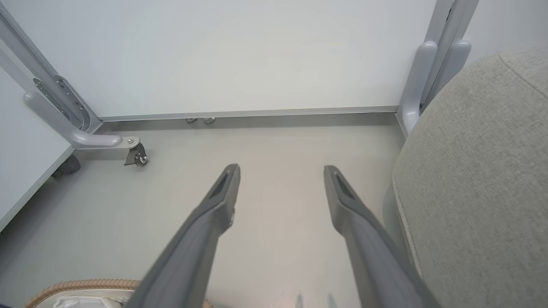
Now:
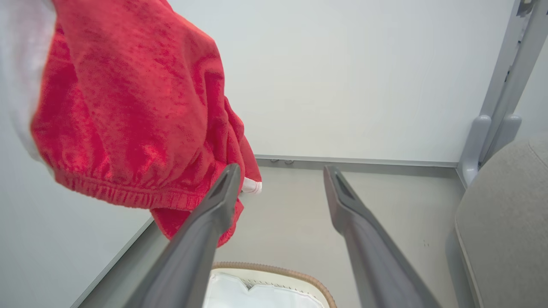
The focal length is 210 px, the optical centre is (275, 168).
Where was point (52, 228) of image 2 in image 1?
out of view
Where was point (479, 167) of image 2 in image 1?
[421, 111]
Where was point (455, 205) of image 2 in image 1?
[394, 157]
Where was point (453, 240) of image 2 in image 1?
[391, 198]
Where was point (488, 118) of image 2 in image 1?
[434, 45]
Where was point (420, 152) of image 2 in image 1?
[356, 95]
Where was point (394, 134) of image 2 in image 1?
[325, 73]
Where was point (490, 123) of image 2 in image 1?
[436, 52]
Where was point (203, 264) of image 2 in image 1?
on the gripper
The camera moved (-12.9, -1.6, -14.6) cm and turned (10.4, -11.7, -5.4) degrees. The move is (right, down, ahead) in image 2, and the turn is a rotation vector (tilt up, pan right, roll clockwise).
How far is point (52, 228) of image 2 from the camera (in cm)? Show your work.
Match in image 1: out of view, so can't triangulate
Depth by eye ≈ 44.8 cm
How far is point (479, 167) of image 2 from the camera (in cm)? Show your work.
Match in image 1: (421, 111)
Lens distortion: too large to triangulate
Depth by eye ≈ 59.3 cm
